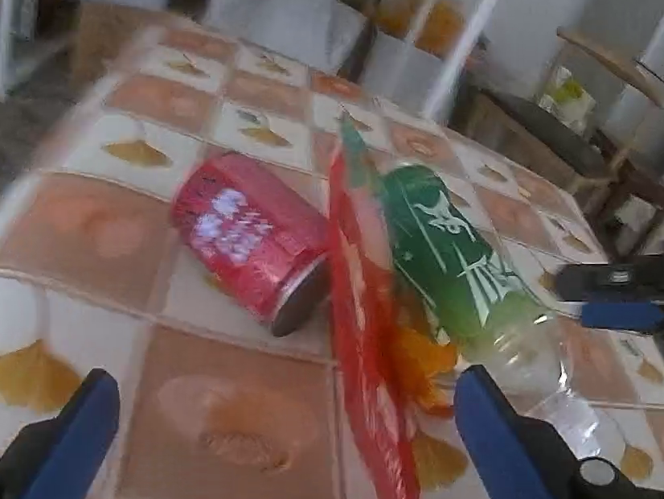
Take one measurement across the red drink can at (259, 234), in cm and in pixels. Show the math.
Real span ≈ 6.3 cm
Endpoints: (217, 283), (296, 192)
Apparent span = sqrt((296 - 217)^2 + (283 - 192)^2) = 121 px
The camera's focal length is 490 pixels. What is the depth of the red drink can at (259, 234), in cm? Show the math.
Distance from the camera = focal length * real span / apparent span = 490 * 6.3 / 121 = 25.5 cm
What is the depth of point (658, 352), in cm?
39.5
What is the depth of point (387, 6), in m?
2.069
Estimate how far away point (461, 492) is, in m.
0.224
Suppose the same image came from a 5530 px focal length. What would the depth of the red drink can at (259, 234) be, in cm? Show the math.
Distance from the camera = focal length * real span / apparent span = 5530 * 6.3 / 121 = 287.9 cm
